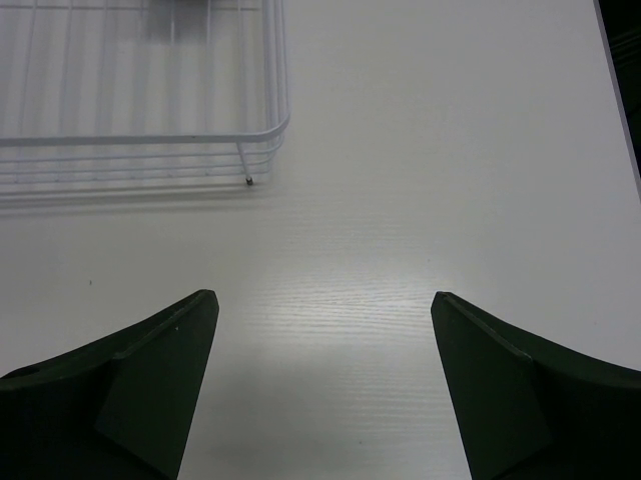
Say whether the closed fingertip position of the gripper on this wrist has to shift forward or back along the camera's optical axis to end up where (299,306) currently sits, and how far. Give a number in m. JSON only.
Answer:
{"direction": "forward", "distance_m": 0.174}

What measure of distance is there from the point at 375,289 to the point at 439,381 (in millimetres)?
90

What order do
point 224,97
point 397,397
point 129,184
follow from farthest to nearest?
point 224,97 > point 129,184 > point 397,397

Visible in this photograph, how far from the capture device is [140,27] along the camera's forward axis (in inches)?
14.89

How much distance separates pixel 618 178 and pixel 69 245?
0.506 metres

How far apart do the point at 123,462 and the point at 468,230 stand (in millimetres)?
324

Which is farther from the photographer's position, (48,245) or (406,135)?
(406,135)

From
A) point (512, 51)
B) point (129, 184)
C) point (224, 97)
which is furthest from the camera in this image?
point (512, 51)

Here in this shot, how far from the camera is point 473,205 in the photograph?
1.181ft

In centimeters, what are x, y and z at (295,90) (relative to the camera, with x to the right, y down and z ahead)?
(-3.0, -14.7, 37.4)

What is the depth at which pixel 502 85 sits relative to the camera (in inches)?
15.71

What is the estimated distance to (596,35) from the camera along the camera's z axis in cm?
42.9

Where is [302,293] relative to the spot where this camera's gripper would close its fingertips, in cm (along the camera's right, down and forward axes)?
(-1.8, 1.9, 17.7)

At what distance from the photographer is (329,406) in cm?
30.6

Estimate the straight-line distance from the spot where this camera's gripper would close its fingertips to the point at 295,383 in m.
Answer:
0.183

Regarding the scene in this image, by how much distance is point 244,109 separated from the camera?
0.365 meters

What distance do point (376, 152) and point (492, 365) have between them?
293mm

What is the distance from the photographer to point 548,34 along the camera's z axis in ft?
1.388

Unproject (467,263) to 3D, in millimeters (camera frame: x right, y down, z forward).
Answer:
(122, 16, 345)

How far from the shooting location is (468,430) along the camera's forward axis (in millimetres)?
113

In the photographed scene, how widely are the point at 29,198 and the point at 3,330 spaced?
0.108 m

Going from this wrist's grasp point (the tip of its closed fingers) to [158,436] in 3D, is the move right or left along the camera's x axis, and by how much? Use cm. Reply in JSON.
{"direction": "left", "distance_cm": 4.0}

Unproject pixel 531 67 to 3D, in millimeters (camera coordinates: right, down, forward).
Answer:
(213, -186, 409)

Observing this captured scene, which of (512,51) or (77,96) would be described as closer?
(77,96)

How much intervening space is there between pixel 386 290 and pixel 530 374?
256 millimetres

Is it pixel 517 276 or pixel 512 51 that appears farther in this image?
pixel 512 51

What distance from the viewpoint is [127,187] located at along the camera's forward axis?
336mm
